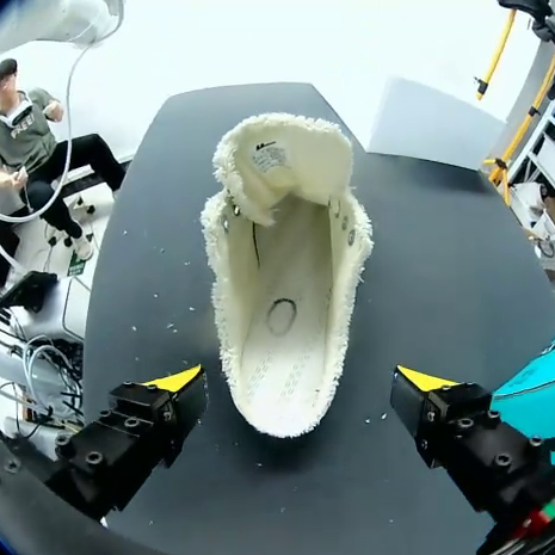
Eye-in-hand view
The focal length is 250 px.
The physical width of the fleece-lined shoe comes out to eighty-five millimetres.
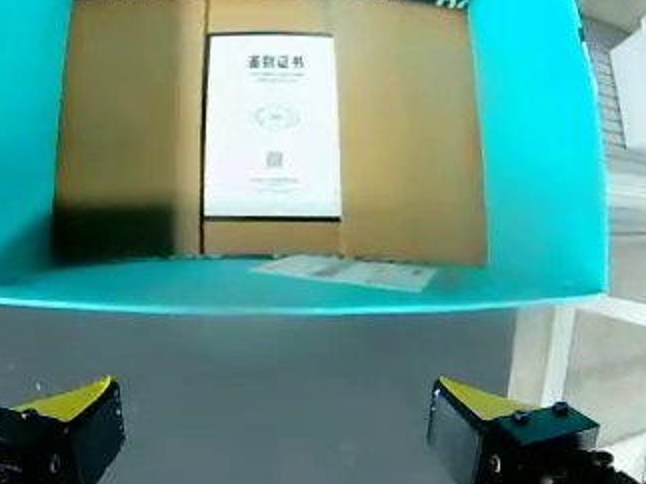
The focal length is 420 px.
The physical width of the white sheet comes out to one hundred twelve millimetres.
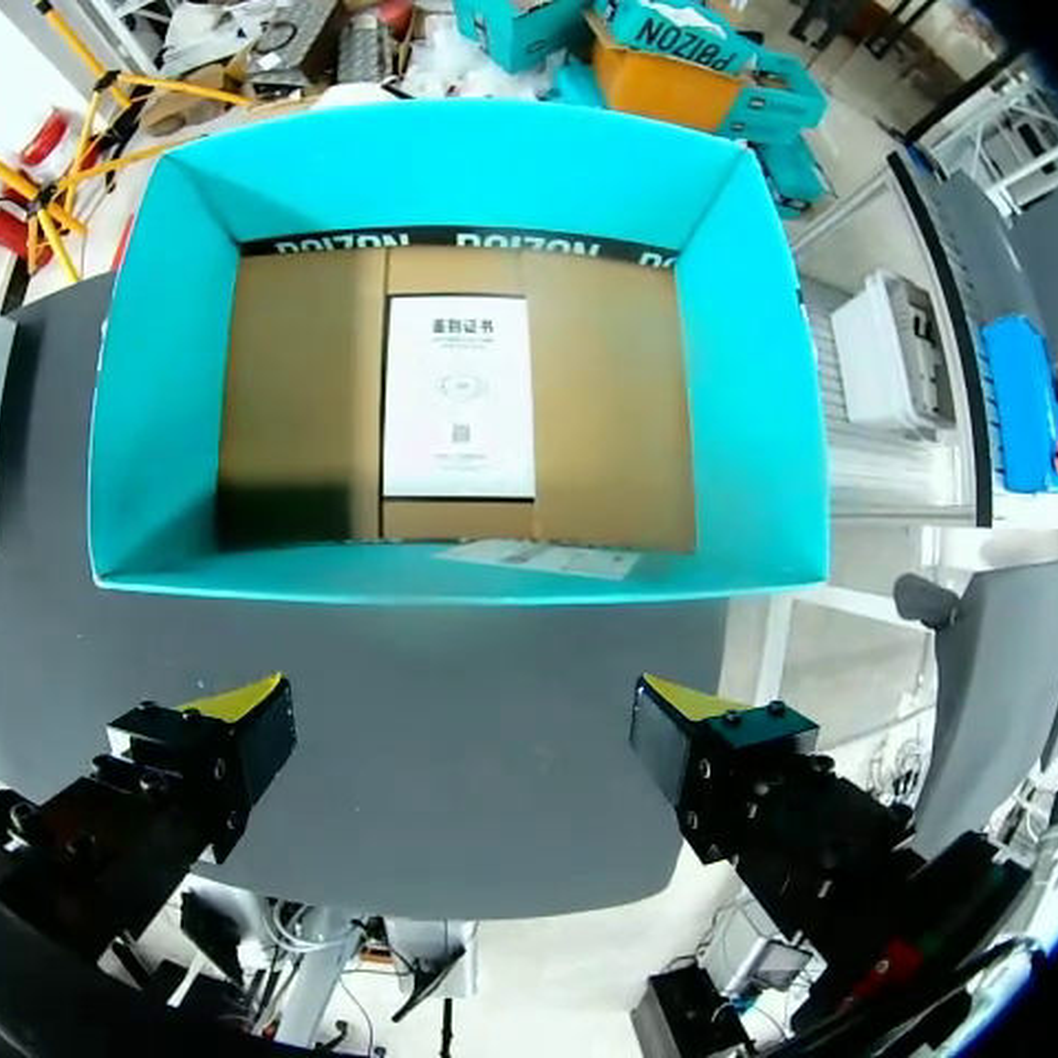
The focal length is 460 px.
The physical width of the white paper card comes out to one hundred twelve millimetres.
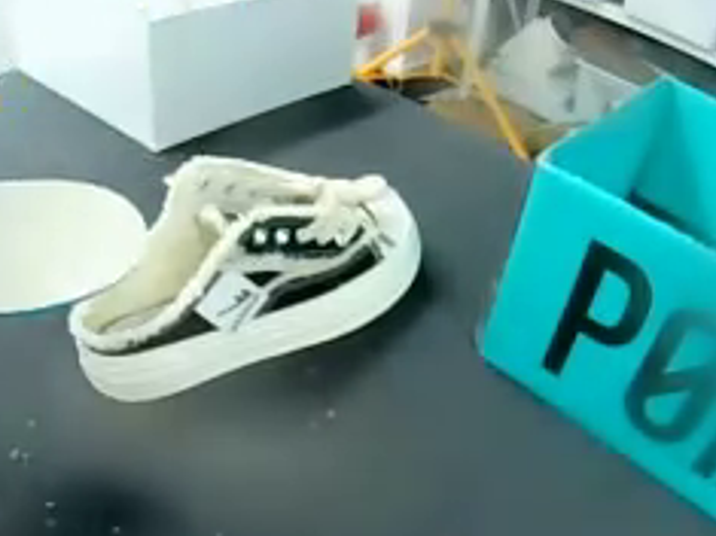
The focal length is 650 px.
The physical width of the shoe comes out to one hundred forty millimetres.
